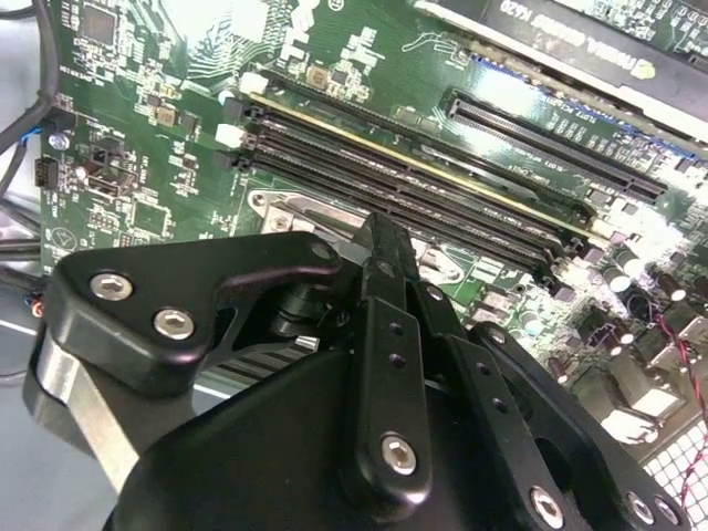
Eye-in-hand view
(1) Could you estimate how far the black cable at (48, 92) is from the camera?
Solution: Roughly 16.3 centimeters
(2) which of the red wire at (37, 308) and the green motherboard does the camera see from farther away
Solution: The red wire
